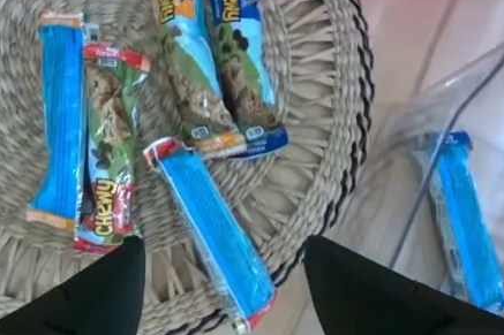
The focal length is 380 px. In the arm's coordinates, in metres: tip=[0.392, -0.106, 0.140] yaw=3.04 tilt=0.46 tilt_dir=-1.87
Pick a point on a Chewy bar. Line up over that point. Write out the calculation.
Chewy bar: at (232, 259)
Spot straight below the gripper: (196, 239)
Gap right in the picture ≈ 0.022 m
Gap up in the picture ≈ -0.012 m
Picture right, in the arm's axes = (cos(yaw), sin(yaw)) = (cos(3.04), sin(3.04)) = (-0.995, 0.101)
Picture up, in the arm's axes = (-sin(yaw), cos(yaw)) = (-0.101, -0.995)
Move = gap right * picture right + gap up * picture up = 0.022 * (-0.995, 0.101) + (-0.012) * (-0.101, -0.995) = (-0.021, 0.014) m
Goal = tip + move = (0.392, -0.106) + (-0.021, 0.014) = (0.371, -0.092) m
Length of the move = sqrt((-0.021)^2 + 0.014^2) = 0.025 m
Lined up to begin with (within 0.02 m)? 0.025 >= 0.02, so no
